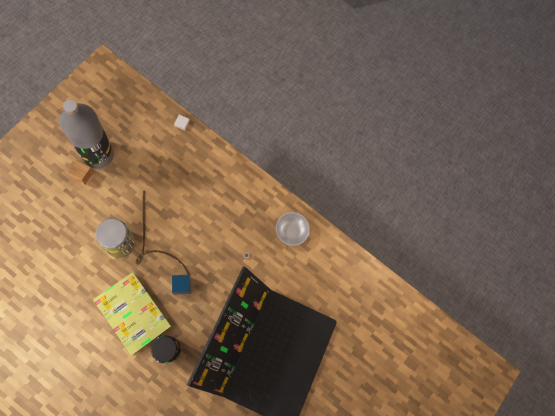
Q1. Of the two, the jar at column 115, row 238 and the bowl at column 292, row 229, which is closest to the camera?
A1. Pretty sure it's the jar.

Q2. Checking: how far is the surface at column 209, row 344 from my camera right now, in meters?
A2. 1.25 m, roughly.

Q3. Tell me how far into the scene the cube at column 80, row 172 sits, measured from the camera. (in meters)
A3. Roughly 1.45 m from the viewpoint.

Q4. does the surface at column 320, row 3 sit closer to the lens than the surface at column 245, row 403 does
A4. No

